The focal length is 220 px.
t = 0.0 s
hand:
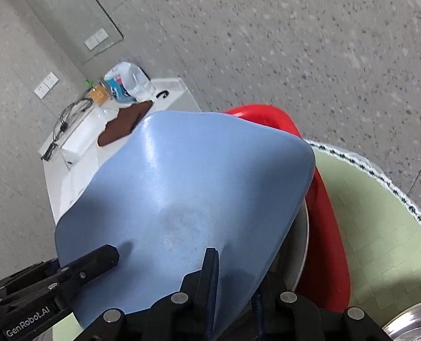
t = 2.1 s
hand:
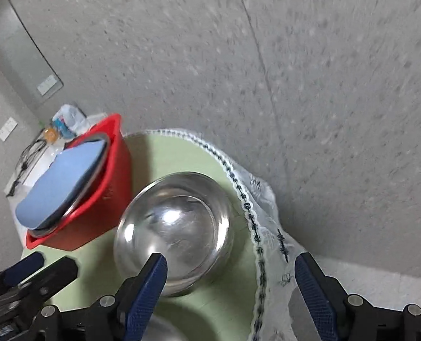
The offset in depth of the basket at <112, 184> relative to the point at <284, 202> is -43.9 cm.
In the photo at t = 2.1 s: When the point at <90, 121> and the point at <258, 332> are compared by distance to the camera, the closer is the point at <258, 332>.
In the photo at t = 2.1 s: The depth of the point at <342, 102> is 31.9 cm.
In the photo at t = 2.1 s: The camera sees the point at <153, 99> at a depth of 56.4 cm.
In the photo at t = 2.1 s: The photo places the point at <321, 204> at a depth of 58.0 cm.
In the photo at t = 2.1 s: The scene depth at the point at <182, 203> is 20.6 cm.
